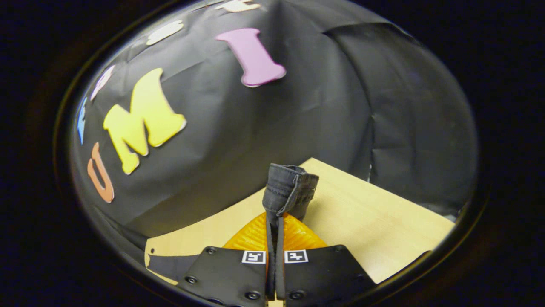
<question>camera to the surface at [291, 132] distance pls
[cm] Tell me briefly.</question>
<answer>Somewhere near 52.2 cm.</answer>
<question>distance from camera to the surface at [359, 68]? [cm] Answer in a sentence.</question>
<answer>Its depth is about 47.0 cm.</answer>
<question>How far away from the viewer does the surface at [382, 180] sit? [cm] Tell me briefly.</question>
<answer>Maybe 70.4 cm.</answer>
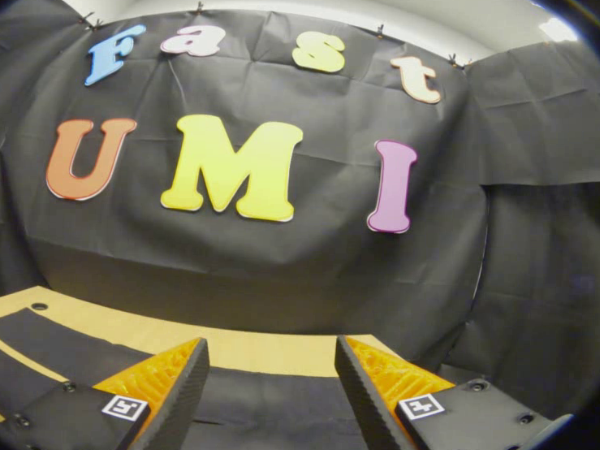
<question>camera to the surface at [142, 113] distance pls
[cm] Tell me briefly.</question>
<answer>Somewhere near 62.8 cm.</answer>
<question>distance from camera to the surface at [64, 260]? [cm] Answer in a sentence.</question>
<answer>Its depth is about 51.6 cm.</answer>
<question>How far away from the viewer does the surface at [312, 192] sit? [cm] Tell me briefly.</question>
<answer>Maybe 74.7 cm.</answer>
